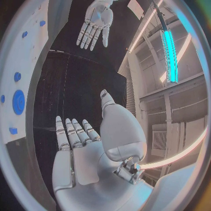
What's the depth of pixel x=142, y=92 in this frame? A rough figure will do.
approximately 1.9 m
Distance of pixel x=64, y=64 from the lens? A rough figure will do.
approximately 0.7 m
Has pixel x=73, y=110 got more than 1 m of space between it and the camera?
no
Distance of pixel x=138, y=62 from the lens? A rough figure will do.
approximately 2.2 m
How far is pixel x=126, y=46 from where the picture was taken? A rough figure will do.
approximately 0.9 m
